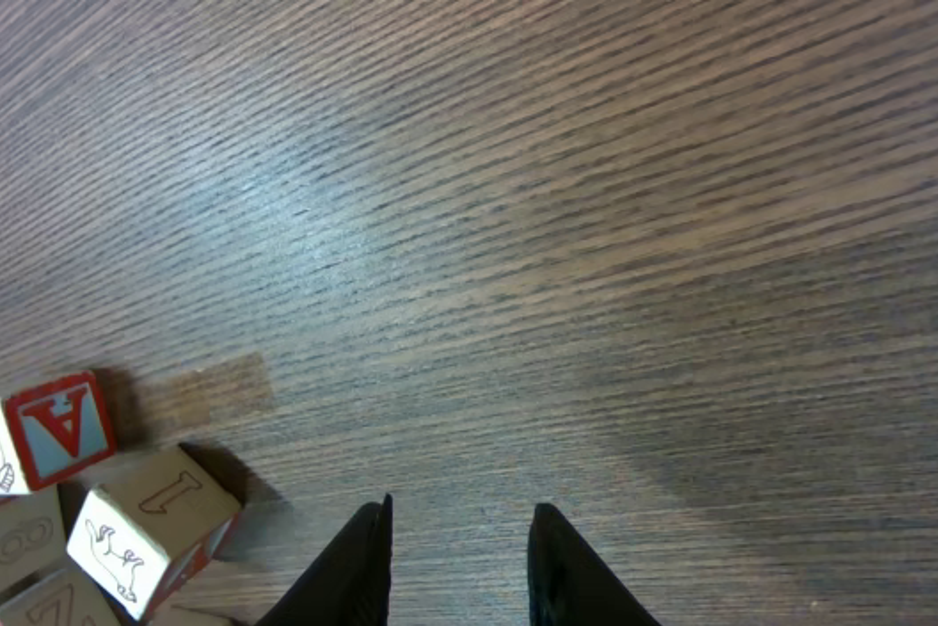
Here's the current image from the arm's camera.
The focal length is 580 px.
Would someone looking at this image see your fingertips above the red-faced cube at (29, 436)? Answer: No.
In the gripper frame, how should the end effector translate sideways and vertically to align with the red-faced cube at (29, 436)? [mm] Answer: To center the red-faced cube at (29, 436) on the tool axis, the gripper moves 124 millimeters to the left and 28 millimeters down.
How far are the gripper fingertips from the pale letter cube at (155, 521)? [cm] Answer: Roughly 10.3 centimeters.
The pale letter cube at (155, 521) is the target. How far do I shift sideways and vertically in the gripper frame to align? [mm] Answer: Move the gripper 82 millimeters to the left and 42 millimeters down.
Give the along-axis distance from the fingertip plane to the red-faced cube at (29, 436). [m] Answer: Approx. 0.062 meters.
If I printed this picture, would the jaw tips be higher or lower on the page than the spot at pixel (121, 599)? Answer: The jaw tips are higher in the picture.
